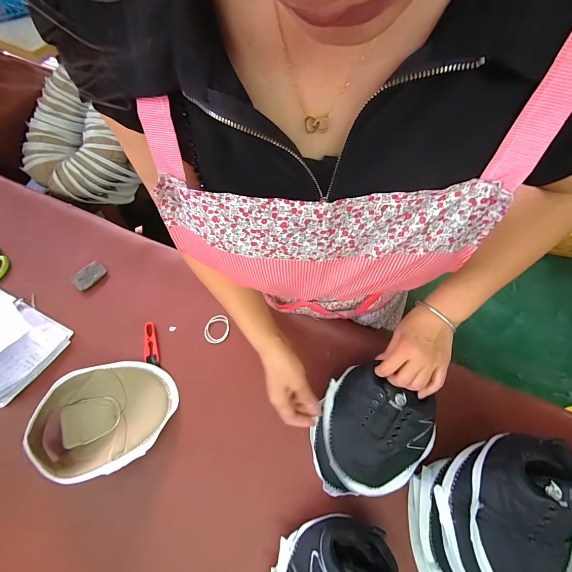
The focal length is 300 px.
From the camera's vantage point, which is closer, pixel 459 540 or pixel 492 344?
pixel 459 540

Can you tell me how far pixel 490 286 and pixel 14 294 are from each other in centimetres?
87.0

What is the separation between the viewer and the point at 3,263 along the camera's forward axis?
644mm

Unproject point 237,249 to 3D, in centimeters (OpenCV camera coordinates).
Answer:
(-4.5, -3.3, 27.3)

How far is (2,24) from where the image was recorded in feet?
2.97

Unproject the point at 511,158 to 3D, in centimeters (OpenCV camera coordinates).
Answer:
(14.6, -8.3, 19.3)

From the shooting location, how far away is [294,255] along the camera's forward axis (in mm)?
271

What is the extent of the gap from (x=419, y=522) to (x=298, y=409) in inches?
10.00

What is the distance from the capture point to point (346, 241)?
0.25 metres

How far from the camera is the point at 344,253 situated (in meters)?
0.27

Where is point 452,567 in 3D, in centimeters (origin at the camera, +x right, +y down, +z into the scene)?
(23.0, 38.9, 41.2)

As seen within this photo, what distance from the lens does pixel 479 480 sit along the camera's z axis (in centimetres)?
39.7

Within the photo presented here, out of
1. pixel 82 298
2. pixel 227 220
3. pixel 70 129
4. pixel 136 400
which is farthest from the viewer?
pixel 70 129

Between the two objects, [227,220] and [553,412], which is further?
[553,412]

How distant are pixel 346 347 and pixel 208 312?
0.30m

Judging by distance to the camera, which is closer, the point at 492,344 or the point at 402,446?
the point at 402,446

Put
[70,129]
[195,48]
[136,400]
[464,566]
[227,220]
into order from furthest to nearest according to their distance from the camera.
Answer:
[70,129]
[136,400]
[464,566]
[227,220]
[195,48]

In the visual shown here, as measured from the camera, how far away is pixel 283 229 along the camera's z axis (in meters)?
0.24

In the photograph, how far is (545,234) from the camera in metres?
0.37

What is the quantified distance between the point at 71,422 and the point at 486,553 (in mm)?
649

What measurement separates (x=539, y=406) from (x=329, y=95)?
68.7cm

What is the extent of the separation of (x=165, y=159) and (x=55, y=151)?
917mm

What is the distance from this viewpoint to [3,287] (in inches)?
24.39
